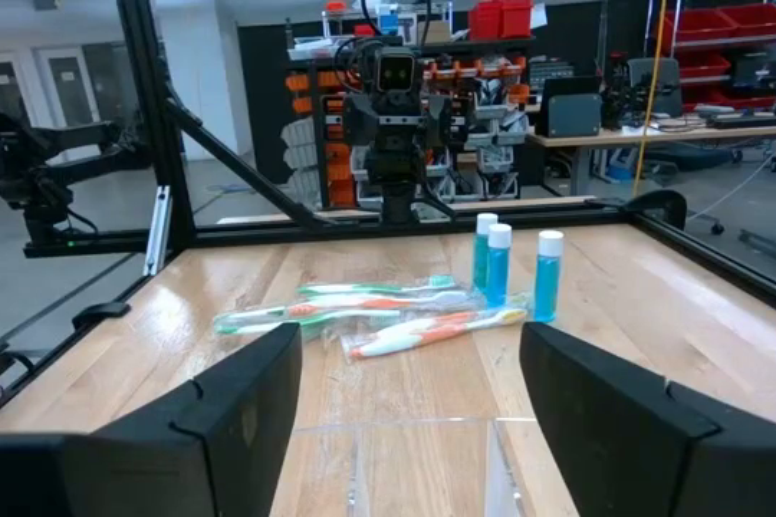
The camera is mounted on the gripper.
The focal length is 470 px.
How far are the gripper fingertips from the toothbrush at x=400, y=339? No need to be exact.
34 cm, roughly.
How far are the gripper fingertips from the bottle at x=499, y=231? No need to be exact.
38 cm, roughly.
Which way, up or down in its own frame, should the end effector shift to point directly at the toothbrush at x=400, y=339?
Move the gripper down.
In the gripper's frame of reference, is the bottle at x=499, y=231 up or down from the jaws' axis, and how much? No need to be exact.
Go 8 cm down.
